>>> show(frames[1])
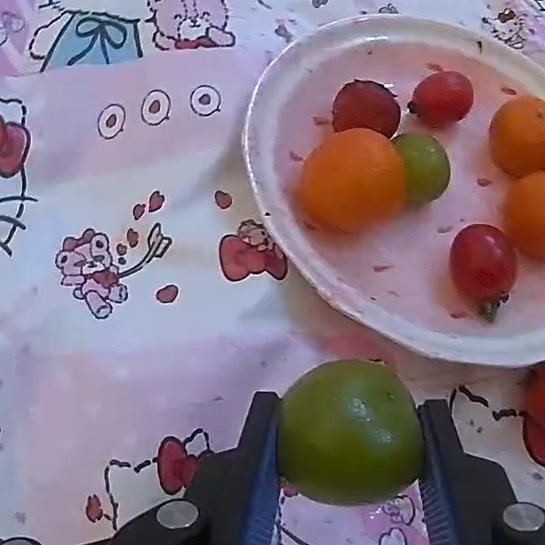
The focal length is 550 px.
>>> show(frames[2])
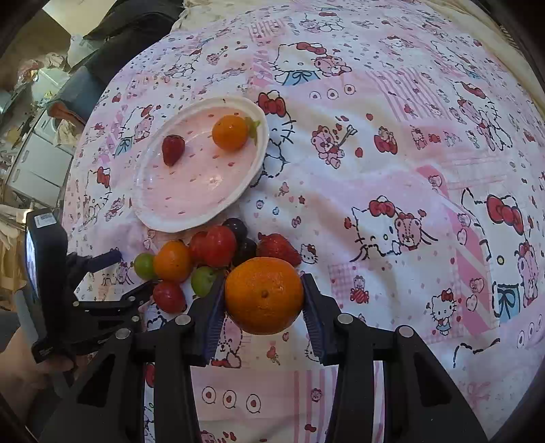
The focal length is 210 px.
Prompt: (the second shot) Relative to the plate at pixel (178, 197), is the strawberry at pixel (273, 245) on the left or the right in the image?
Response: right

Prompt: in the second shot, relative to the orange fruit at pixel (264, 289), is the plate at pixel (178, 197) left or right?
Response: left

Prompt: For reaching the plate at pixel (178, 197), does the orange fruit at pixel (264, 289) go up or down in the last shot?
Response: up

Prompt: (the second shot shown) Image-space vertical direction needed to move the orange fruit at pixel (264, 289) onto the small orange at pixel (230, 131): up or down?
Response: up

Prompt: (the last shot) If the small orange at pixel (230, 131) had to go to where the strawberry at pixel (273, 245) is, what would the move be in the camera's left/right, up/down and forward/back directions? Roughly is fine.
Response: right: 5 cm / down: 12 cm / back: 5 cm

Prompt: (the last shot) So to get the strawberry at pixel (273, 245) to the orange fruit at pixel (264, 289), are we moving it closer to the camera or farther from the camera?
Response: closer

